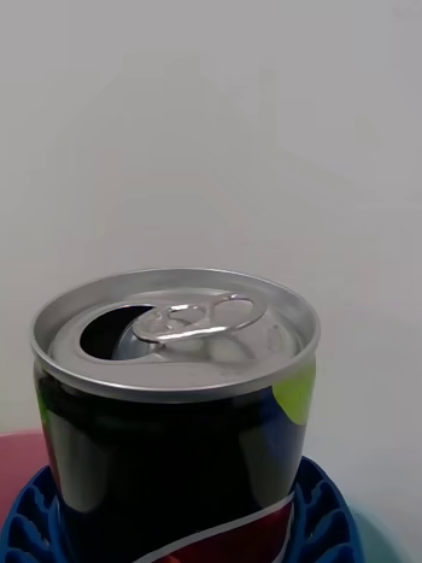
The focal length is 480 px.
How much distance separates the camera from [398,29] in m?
0.209

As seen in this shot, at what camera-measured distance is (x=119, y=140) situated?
27.3 centimetres

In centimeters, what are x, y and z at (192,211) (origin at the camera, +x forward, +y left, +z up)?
(26.6, 1.1, 3.9)

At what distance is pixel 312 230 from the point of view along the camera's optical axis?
241 millimetres

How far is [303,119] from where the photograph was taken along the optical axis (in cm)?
23.0

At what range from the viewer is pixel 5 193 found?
1.049ft

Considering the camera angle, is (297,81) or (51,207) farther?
(51,207)

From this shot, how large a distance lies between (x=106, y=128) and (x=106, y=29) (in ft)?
0.169

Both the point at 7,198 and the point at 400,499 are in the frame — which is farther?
the point at 7,198

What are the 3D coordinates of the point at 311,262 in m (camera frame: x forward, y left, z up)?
(0.245, -0.051, 0.010)

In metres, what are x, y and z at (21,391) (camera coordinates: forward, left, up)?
(0.371, 0.154, -0.089)

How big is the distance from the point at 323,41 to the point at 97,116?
13.0cm

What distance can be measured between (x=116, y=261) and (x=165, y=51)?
12.1cm

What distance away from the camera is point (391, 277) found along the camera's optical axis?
232 mm

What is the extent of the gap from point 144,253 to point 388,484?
0.189 m

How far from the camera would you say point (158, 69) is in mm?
254

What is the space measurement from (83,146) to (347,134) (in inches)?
5.99

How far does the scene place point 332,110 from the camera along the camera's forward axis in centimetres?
22.4

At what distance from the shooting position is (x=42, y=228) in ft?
1.029

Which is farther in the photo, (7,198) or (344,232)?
(7,198)

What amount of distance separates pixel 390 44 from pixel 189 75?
95mm
